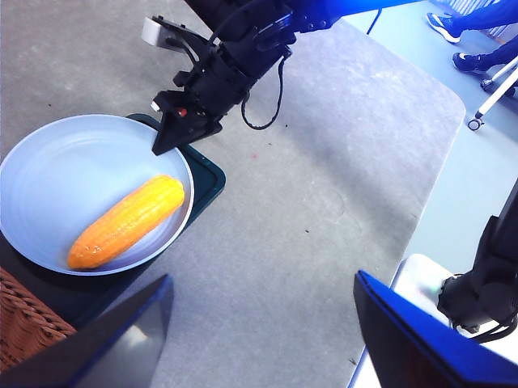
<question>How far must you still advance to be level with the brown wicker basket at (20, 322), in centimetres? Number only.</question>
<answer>14.3</answer>
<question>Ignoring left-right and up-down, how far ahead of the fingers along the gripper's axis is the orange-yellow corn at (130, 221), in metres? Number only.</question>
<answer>0.251</answer>
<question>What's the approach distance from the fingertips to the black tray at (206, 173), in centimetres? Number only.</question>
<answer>37.1</answer>
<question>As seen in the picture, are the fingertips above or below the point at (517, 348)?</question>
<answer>above</answer>
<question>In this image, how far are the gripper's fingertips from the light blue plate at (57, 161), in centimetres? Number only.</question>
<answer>41.4</answer>
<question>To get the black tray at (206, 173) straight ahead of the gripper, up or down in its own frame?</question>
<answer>down</answer>
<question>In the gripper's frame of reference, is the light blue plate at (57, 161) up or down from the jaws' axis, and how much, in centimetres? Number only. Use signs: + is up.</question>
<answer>-4.7</answer>
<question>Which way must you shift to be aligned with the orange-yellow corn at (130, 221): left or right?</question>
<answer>left</answer>
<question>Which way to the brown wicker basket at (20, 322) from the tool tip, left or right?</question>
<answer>left</answer>
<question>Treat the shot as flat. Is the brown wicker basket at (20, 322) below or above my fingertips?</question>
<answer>below</answer>
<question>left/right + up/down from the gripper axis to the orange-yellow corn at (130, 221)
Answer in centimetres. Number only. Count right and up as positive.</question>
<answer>[-14.4, -9.3]</answer>
